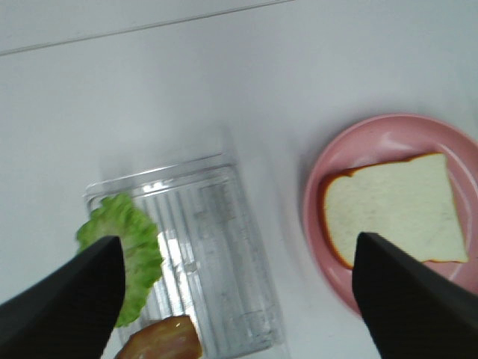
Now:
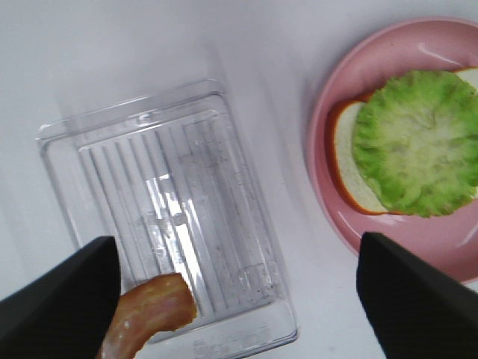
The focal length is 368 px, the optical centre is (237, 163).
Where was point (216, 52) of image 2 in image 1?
[230, 131]
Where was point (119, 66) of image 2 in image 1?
[152, 139]
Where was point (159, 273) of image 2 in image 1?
[171, 314]
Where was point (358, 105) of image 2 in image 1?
[344, 178]
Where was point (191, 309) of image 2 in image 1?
[197, 348]
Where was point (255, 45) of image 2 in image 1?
[261, 126]
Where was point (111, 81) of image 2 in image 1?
[145, 151]
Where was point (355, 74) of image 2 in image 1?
[341, 153]
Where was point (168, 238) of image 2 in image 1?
[180, 284]
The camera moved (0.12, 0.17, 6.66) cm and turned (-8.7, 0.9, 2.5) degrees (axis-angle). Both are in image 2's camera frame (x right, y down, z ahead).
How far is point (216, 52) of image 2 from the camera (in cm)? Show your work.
Match in image 1: (230, 131)
Lens distortion: small
Corrected for the turn = (230, 131) rotated by (8.7, -0.9, -2.5) degrees = (221, 74)
Parallax in y = 74 - 52 = 22 px
Pixels from centre = 74 - 163 = -89 px
Depth = (focal length * move down - pixels from centre * move ahead) / parallax = (368 * 0.17 - (-89) * 6.66) / 22 = (62.56 - (-592.74)) / 22 = 655.3 / 22 = 29.8 cm
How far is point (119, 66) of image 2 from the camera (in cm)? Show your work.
Match in image 1: (152, 139)
Lens distortion: small
Corrected for the turn = (152, 139) rotated by (8.7, -0.9, -2.5) degrees = (142, 86)
Parallax in x = 142 - 119 = 23 px
Pixels from centre = 142 - 237 = -95 px
Depth = (focal length * move right - pixels from centre * move ahead) / parallax = (368 * 0.12 - (-95) * 6.66) / 23 = (44.16 - (-632.7)) / 23 = 676.86 / 23 = 29.4 cm
